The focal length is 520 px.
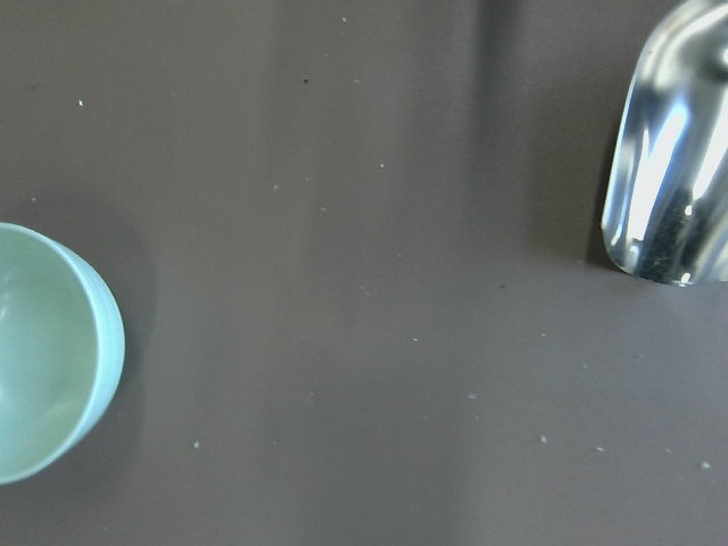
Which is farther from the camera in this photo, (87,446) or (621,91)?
(87,446)

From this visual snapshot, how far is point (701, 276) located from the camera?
0.26m

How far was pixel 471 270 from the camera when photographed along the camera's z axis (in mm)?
291

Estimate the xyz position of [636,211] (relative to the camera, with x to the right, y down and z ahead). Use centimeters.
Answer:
(13.4, -3.0, 25.9)

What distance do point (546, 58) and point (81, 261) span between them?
0.29 metres

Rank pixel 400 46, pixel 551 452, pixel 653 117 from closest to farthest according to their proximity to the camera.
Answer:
1. pixel 653 117
2. pixel 551 452
3. pixel 400 46

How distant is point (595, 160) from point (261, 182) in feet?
0.62

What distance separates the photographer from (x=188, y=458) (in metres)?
0.31

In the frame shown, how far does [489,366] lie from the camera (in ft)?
0.94

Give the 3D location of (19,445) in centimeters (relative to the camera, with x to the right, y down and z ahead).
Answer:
(-19.8, 10.0, 30.1)

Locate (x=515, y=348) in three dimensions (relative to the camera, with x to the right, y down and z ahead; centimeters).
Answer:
(8.2, 4.2, 28.5)

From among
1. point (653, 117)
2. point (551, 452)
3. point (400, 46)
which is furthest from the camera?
point (400, 46)

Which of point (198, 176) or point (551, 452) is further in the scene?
point (198, 176)

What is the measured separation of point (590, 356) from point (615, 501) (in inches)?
2.96

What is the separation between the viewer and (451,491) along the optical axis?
0.935 ft

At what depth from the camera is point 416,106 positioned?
30.1 cm

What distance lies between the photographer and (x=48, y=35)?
1.114 ft

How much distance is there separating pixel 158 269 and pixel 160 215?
0.03 metres

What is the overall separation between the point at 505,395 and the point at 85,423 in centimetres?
22.1

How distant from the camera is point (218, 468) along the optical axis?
12.02 inches

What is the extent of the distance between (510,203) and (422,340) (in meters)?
0.09

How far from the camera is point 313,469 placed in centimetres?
29.7
